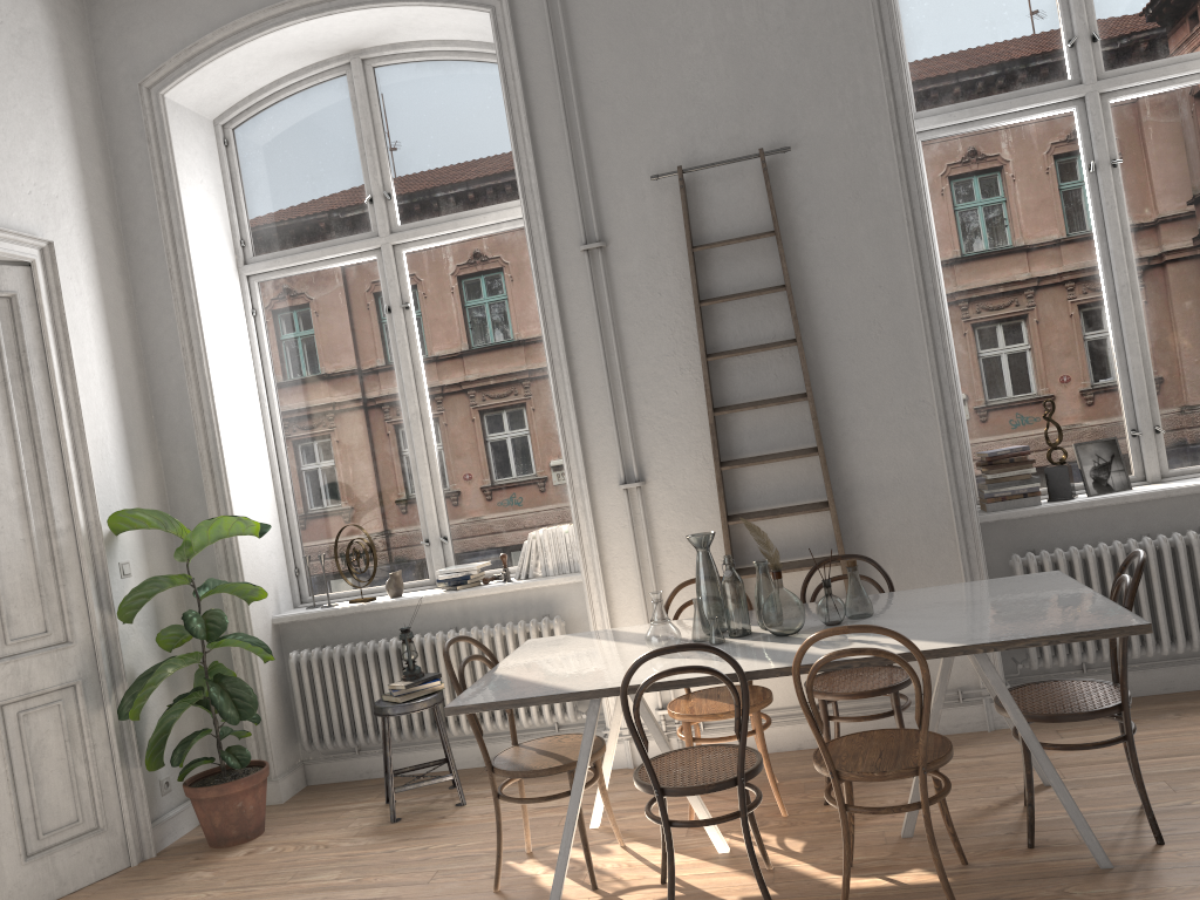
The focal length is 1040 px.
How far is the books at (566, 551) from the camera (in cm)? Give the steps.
Endpoints: (567, 524), (567, 573)
Real size ≈ 26.1 cm
Size in pixels = 573 - 524 = 49 px
Depth = focal length * real size / size in pixels = 1040 * 26.1 / 49 = 554.0 cm
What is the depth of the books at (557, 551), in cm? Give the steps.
Endpoints: (556, 525), (559, 575)
Real size ≈ 26.2 cm
Size in pixels = sqrt((559 - 556)^2 + (575 - 525)^2) = 50 px
Depth = focal length * real size / size in pixels = 1040 * 26.2 / 50 = 545.0 cm
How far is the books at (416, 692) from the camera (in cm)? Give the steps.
Endpoints: (381, 697), (444, 687)
Real size ≈ 30.5 cm
Size in pixels = sqrt((444 - 381)^2 + (697 - 687)^2) = 64 px
Depth = focal length * real size / size in pixels = 1040 * 30.5 / 64 = 495.6 cm
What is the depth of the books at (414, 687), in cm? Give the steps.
Endpoints: (386, 691), (442, 683)
Real size ≈ 27.7 cm
Size in pixels = sqrt((442 - 386)^2 + (691 - 683)^2) = 57 px
Depth = focal length * real size / size in pixels = 1040 * 27.7 / 57 = 505.4 cm
